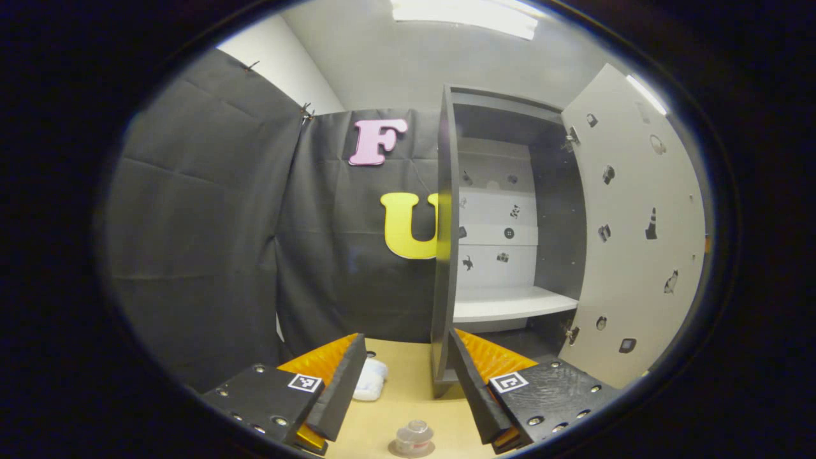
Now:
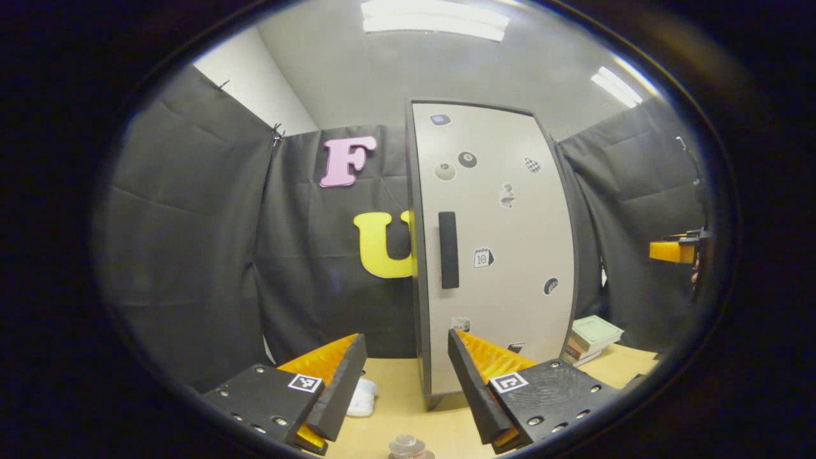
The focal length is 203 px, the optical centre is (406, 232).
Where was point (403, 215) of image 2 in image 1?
[430, 197]
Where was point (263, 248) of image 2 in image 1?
[286, 223]
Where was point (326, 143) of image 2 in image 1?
[357, 123]
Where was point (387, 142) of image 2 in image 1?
[417, 126]
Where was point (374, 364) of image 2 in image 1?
[386, 347]
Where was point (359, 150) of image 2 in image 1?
[390, 132]
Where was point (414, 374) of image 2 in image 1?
[425, 359]
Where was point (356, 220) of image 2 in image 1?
[383, 199]
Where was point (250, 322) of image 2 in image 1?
[265, 295]
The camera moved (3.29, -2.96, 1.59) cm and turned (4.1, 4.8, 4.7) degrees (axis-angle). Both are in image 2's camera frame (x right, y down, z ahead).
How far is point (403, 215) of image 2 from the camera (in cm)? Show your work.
Same point in image 1: (430, 197)
Lens distortion: small
Corrected for the turn = (430, 197) rotated by (-4.1, -4.8, -4.7) degrees = (410, 211)
Parallax in x = 410 - 403 = 7 px, too small to triangulate
Estimated depth ≈ 91.8 cm
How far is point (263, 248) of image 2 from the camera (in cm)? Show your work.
Same point in image 1: (286, 223)
Lens distortion: too large to triangulate
Estimated depth ≈ 82.3 cm
